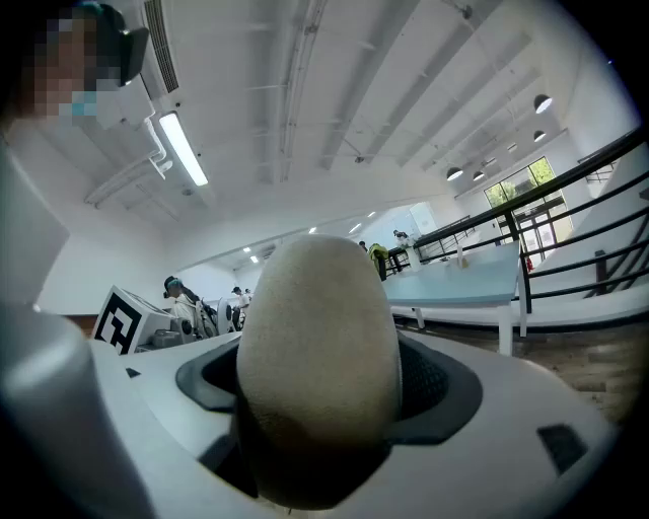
The distance from the camera to the surface at (191, 223) is 8.5 ft.
The surface at (338, 349) has a depth from the camera of 0.2 ft.
In camera coordinates, the surface at (395, 167) has a depth of 15.1 ft.
The direct distance between the surface at (255, 120) and the surface at (262, 188) works out to 5.2 ft.
In this image, the depth of the surface at (289, 117) is roughly 5.9 ft.
Given the surface at (255, 120) and the surface at (262, 188), the farther one from the lens is the surface at (262, 188).
The camera's distance to the surface at (239, 201) comes out to 9.8 ft.
